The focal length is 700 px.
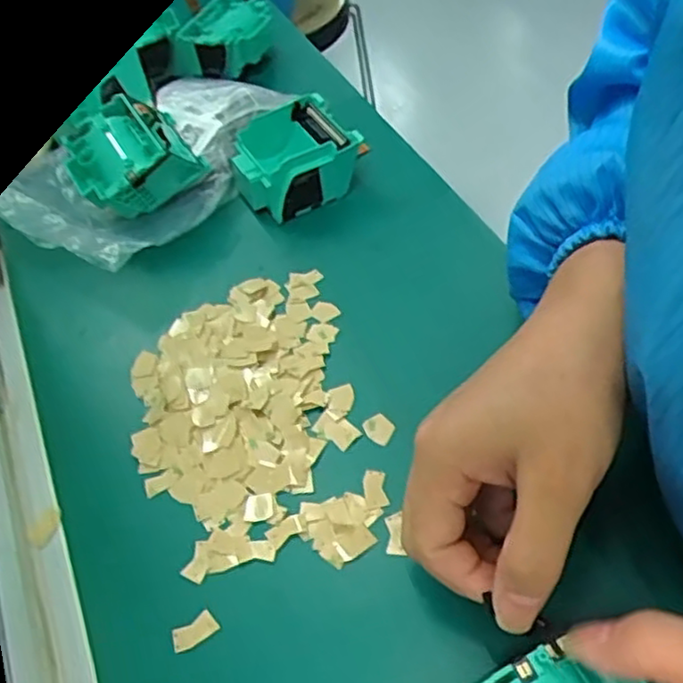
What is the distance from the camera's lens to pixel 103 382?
1.376ft

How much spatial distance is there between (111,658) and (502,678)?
17.4cm

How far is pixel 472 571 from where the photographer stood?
0.911 ft

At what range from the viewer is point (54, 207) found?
1.571ft

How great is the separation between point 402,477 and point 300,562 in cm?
6.5

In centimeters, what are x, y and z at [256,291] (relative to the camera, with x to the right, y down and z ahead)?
(-5.3, -3.1, 43.7)

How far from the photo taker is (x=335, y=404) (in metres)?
0.383

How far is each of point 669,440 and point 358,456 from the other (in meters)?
0.163

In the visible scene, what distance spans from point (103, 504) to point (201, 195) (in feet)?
0.718

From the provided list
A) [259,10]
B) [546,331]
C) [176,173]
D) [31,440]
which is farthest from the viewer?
[259,10]

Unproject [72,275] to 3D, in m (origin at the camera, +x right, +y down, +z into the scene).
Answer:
(-0.177, -0.043, 0.465)

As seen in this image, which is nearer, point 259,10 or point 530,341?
point 530,341

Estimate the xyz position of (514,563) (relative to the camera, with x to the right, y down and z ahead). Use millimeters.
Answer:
(62, 80, 253)

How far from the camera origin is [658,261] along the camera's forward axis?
24.1 cm

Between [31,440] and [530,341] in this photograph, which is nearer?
[530,341]

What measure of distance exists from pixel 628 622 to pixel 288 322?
0.808 feet

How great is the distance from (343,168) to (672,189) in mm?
269

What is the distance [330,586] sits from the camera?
12.74 inches

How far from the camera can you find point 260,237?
1.542 ft

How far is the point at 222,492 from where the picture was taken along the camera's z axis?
1.171 feet

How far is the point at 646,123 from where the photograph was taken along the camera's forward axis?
250mm

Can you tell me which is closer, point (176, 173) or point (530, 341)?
point (530, 341)

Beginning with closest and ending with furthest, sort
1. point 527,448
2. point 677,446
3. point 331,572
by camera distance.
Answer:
point 677,446, point 527,448, point 331,572
